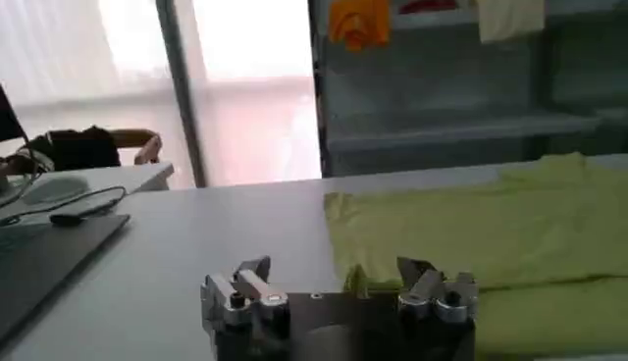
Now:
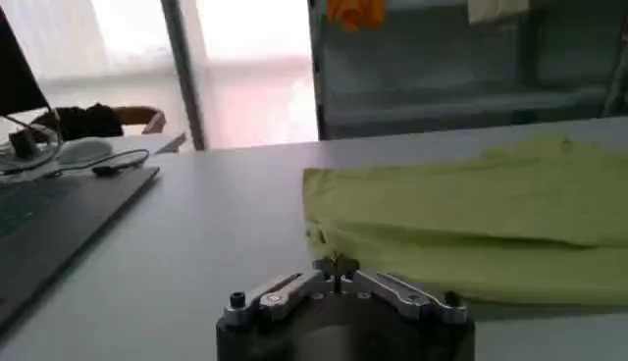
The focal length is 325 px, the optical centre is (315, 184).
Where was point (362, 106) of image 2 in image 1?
[367, 130]
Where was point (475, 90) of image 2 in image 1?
[486, 113]
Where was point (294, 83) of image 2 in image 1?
[295, 107]
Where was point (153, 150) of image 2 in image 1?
[134, 186]
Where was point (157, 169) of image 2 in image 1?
[127, 216]
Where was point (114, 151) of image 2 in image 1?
[89, 188]
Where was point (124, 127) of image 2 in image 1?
[120, 150]
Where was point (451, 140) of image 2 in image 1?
[472, 181]
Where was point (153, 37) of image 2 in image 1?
[151, 59]
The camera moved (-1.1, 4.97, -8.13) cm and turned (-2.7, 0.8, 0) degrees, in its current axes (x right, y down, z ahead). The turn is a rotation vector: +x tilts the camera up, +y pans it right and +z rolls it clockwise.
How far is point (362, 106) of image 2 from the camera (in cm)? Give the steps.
Same point in image 1: (367, 130)
Lens distortion: small
Without the rotation = (367, 130) rotated by (2.7, -0.8, 0) degrees = (363, 114)
Parallax in y = 114 - 106 = 8 px, too small to triangulate
Depth: about 125.6 cm
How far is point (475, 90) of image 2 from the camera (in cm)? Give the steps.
Same point in image 1: (486, 113)
Lens distortion: small
Without the rotation = (486, 113) rotated by (2.7, -0.8, 0) degrees = (482, 97)
Parallax in x = 482 - 475 = 7 px, too small to triangulate
Depth: about 133.0 cm
